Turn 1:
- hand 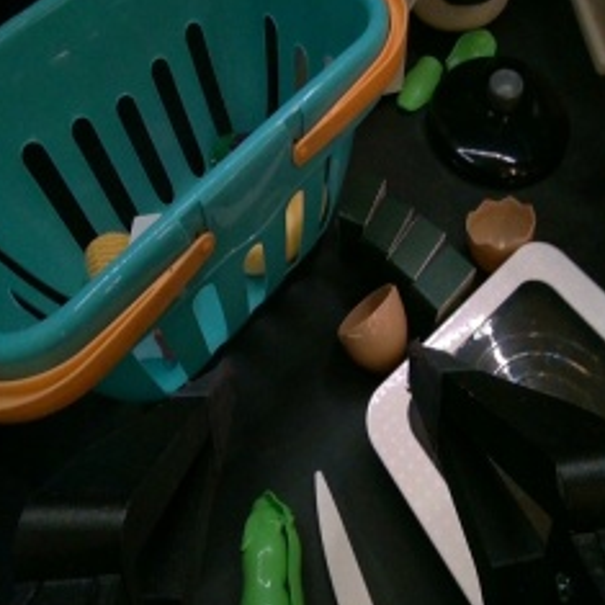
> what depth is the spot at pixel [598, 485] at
It's 7.0 cm away.
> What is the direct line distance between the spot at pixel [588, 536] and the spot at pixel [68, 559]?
Just about 9.1 cm.
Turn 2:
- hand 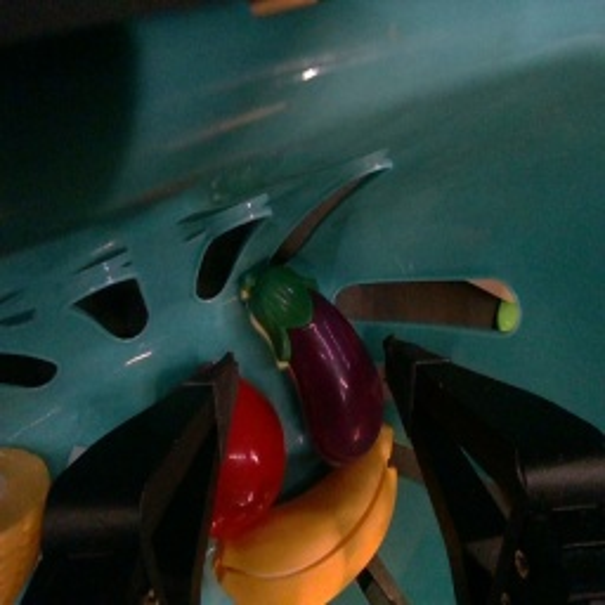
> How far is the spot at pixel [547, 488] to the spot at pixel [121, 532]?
approx 8.1 cm
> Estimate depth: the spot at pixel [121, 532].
Close to 6.8 cm.
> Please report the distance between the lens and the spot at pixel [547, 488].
7.1 cm, roughly.
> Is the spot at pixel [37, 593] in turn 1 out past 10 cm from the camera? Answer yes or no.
no
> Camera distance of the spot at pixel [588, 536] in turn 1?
It's roughly 7.0 cm from the lens.
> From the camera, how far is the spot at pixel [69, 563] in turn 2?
The camera is 6.8 cm from the spot at pixel [69, 563] in turn 2.
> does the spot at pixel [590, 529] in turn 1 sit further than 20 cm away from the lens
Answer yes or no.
no
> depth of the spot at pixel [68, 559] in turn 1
About 6.9 cm from the camera.
